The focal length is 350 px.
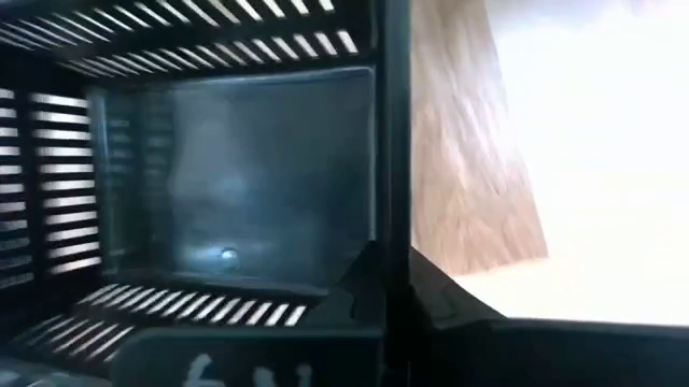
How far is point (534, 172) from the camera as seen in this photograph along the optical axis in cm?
12.5

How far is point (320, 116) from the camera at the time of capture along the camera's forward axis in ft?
0.45

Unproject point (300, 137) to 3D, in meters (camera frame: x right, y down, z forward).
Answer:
(-0.018, -0.023, 0.140)

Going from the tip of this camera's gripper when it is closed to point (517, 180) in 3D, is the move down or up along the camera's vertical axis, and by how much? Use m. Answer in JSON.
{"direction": "up", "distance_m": 0.024}

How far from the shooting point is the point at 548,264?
0.416 ft

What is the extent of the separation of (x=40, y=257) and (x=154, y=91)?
0.09 metres

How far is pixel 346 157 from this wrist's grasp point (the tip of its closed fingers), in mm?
44

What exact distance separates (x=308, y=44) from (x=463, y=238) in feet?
0.30

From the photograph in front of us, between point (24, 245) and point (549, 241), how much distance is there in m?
0.21

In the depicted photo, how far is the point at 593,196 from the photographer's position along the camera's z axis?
122mm

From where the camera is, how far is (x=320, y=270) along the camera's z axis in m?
0.14

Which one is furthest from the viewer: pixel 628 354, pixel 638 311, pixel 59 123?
pixel 59 123

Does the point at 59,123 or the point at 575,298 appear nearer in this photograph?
the point at 575,298

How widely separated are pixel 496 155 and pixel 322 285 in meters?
0.09

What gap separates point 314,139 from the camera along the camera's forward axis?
13.8 cm

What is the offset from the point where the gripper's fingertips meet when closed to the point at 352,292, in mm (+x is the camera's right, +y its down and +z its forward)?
(-9, 1, -40)

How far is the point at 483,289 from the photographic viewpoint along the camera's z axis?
0.432 feet

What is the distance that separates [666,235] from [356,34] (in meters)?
0.13

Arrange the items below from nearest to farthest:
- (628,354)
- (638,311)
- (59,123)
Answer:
(628,354), (638,311), (59,123)

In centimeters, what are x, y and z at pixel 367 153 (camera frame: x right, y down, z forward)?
(0.8, -1.6, 13.4)

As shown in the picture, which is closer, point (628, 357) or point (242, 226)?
point (628, 357)

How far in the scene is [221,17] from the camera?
0.388 feet

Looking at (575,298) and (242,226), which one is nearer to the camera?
(575,298)

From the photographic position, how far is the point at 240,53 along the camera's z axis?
13.3 cm

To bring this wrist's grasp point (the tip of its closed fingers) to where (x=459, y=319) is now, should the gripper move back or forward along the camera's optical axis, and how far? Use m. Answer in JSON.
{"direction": "back", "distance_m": 0.051}

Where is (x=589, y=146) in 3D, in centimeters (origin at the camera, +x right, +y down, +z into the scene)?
(8.5, -1.7, 12.1)

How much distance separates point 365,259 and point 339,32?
0.258ft
